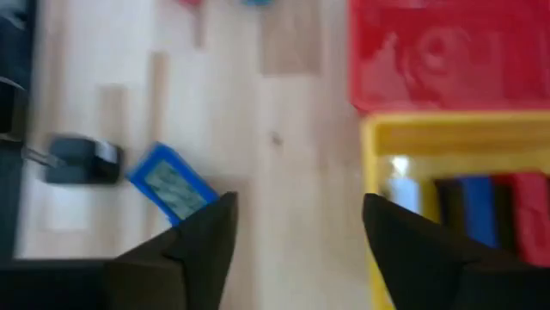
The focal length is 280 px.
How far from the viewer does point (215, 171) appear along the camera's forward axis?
204 millimetres

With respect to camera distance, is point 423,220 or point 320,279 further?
point 320,279

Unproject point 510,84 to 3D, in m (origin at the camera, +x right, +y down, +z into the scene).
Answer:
(0.159, -0.049, 0.188)

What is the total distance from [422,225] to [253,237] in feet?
0.444

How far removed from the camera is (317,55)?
0.206 m

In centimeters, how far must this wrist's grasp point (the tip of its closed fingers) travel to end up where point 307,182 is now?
8.8

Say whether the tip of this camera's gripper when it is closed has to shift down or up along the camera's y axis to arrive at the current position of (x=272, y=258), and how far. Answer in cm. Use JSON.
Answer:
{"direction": "down", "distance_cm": 5.1}

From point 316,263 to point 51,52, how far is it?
26.7 cm

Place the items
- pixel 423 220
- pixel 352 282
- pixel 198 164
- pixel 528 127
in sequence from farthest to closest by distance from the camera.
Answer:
pixel 198 164 > pixel 352 282 > pixel 528 127 > pixel 423 220

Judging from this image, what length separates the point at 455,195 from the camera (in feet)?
0.528

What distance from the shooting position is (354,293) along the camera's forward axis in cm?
18.4

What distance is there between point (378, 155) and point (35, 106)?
0.880 ft

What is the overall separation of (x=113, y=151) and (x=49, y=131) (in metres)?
0.069

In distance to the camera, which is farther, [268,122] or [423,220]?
[268,122]

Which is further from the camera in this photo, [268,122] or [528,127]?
[268,122]

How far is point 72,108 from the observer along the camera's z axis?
0.725ft

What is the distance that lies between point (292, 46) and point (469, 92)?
0.127 meters

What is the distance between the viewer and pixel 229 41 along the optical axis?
0.704 feet

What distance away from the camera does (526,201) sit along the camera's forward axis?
0.147 metres

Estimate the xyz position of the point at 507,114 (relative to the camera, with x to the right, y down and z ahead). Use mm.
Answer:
(111, -20, 134)

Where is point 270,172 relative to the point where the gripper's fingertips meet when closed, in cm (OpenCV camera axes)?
(-1.5, -0.7, 9.0)

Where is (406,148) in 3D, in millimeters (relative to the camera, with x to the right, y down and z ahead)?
(84, -5, 179)

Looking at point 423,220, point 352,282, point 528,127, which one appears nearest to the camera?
point 423,220

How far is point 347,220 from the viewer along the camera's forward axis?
0.625 feet

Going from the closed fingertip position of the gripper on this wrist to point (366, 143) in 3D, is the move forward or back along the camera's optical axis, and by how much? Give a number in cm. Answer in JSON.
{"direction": "forward", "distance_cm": 3.0}

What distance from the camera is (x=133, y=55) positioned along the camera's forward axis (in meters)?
0.221
